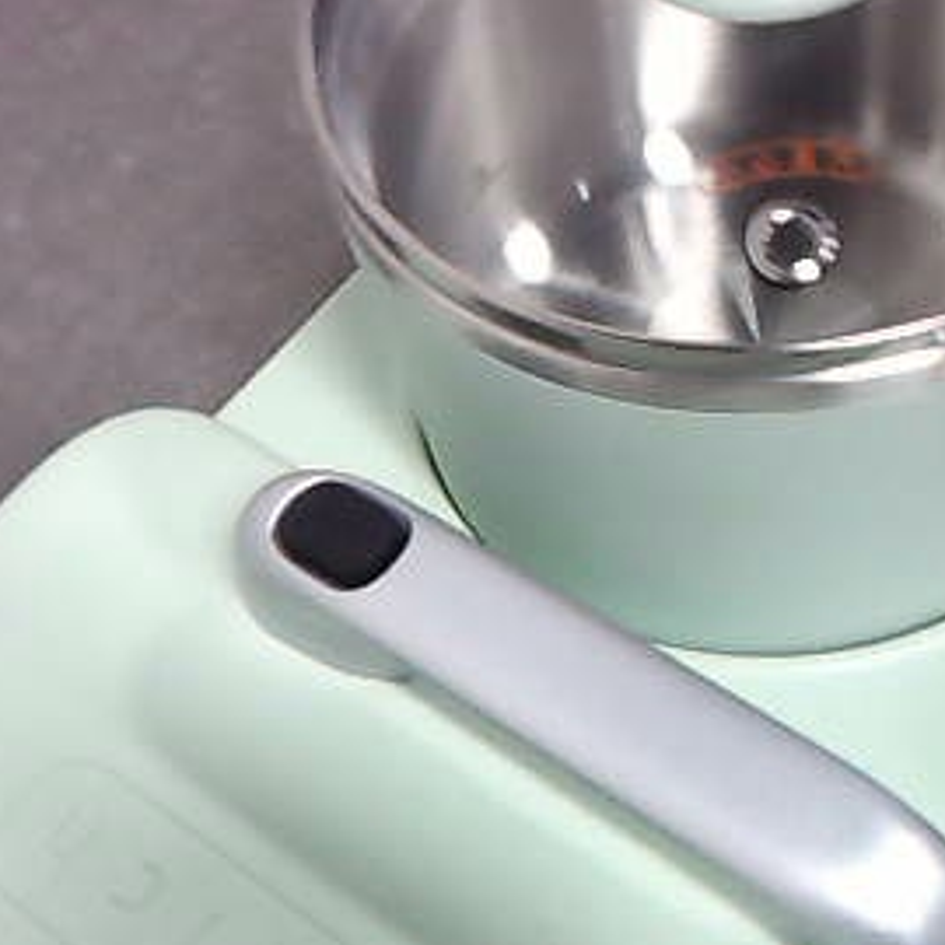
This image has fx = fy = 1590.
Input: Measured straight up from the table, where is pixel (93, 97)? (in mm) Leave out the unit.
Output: 0
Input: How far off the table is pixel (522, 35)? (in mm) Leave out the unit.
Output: 132
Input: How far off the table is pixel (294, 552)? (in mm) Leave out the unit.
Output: 126
